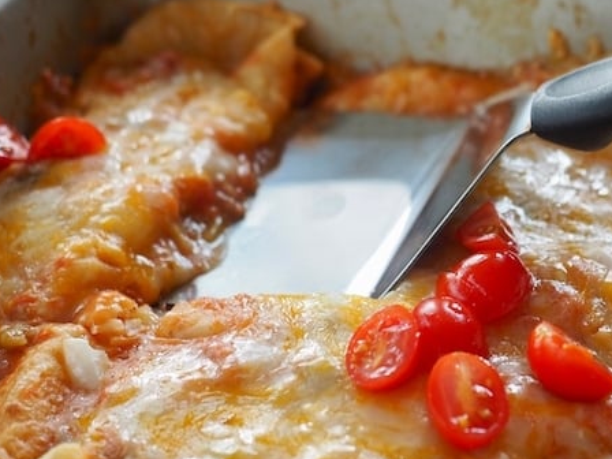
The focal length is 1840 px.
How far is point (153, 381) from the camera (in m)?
0.454
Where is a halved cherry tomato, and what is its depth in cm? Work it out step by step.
Location: (466, 399)
Endpoints: (451, 351), (481, 447)
Size in the image = sqrt((481 - 451)^2 + (447 - 351)^2) = 101 px
True size: about 2.4 cm
Distance = focal length * true size / size in the image = 1840 * 2.4 / 101 = 43.7 cm
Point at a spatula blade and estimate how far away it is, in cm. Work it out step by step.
Location: (336, 205)
Endpoints: (189, 295), (467, 120)
Size in the image = sqrt((467 - 189)^2 + (295 - 120)^2) = 328 px
True size: about 10.1 cm
Distance = focal length * true size / size in the image = 1840 * 10.1 / 328 = 56.7 cm
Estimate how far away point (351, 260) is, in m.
0.540
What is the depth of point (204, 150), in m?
0.558
